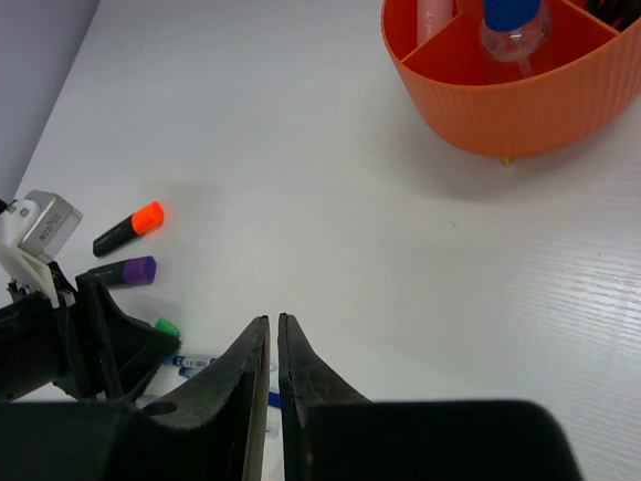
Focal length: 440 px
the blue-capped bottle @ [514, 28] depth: 205 mm
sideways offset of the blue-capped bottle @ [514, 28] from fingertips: 113 mm right
